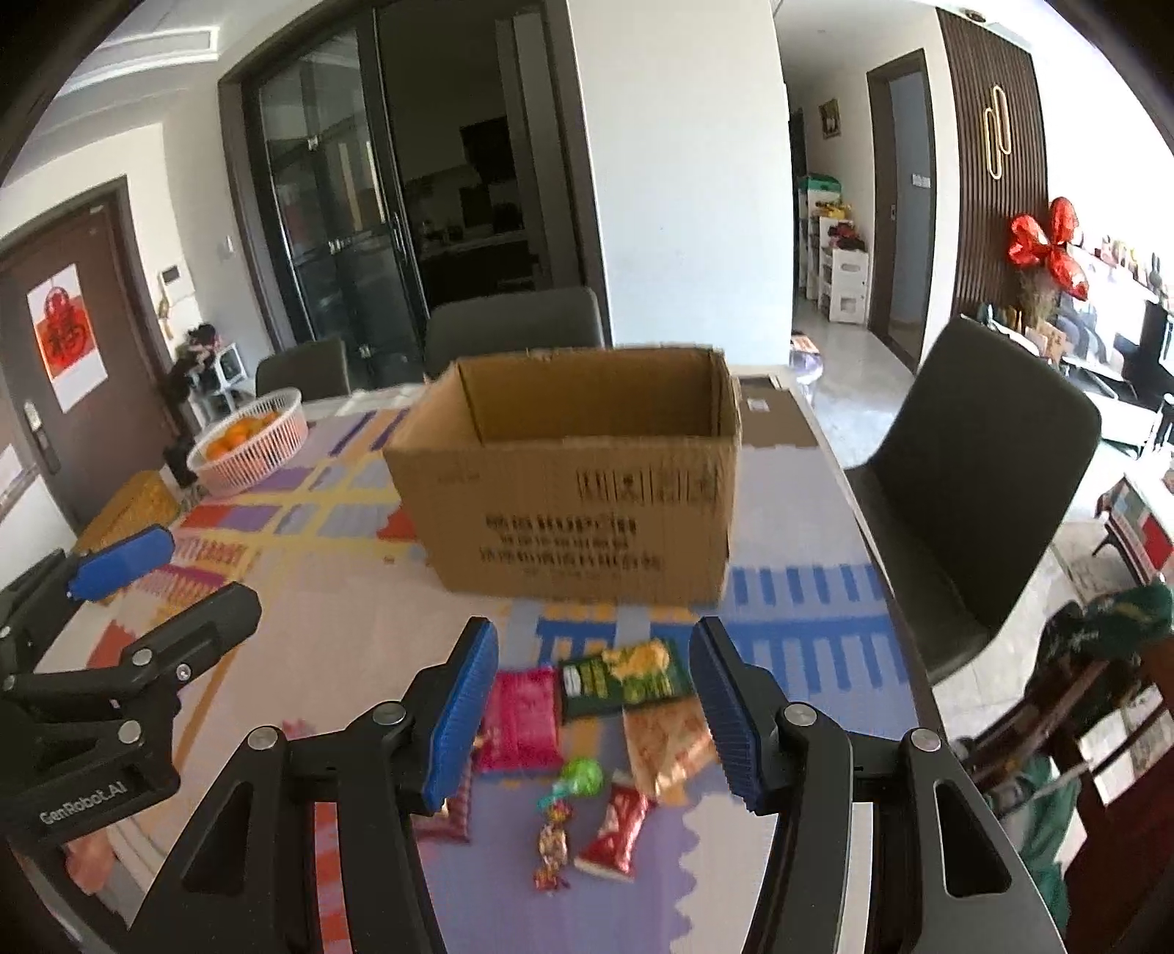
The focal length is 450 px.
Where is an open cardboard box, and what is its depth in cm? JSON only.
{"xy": [580, 499], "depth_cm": 27.1}
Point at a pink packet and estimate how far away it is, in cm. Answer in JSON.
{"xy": [522, 719], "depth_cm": 26.0}
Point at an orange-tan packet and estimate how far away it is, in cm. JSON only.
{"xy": [665, 741], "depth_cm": 22.5}
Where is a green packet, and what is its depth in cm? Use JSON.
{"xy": [624, 675], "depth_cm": 28.3}
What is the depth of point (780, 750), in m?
0.069
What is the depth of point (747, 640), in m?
0.301
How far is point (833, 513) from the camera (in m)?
0.386
